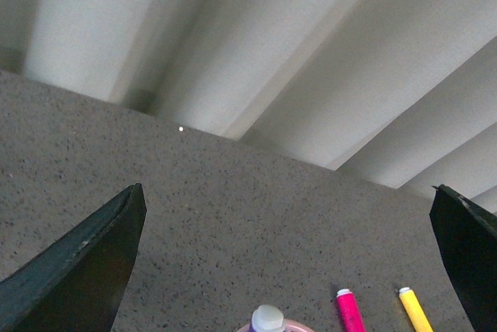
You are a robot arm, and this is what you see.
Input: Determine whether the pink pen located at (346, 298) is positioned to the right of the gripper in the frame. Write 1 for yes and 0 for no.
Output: 1
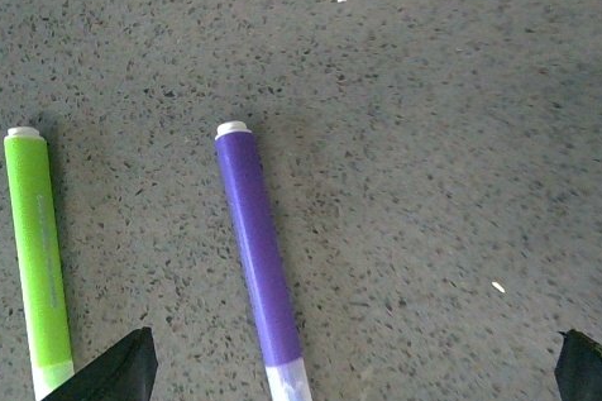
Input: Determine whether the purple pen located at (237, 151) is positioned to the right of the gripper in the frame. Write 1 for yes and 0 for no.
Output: 0
